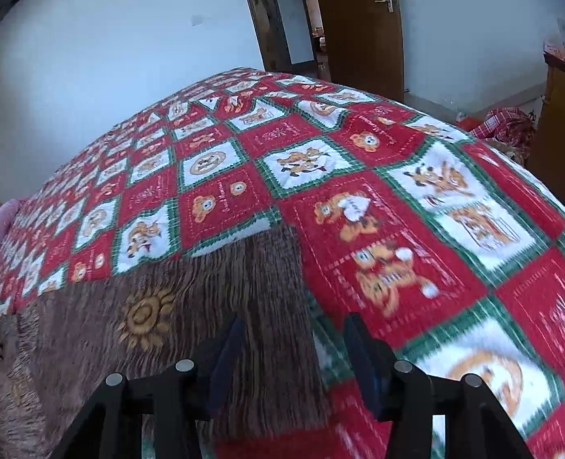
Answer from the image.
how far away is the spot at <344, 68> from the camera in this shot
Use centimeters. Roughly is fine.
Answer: 206
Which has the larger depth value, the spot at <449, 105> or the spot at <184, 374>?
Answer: spot at <449, 105>
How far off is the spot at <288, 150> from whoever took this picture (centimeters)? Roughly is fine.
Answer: 28
